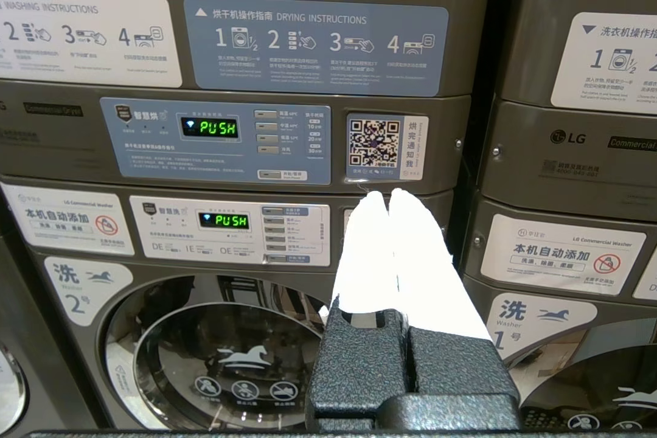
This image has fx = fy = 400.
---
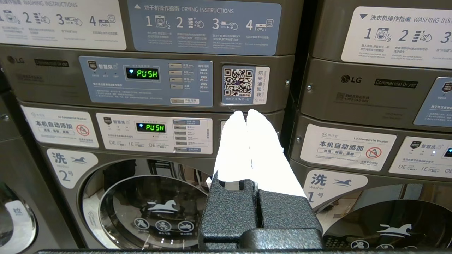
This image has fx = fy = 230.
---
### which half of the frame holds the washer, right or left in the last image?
left

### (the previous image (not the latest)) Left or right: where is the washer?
right

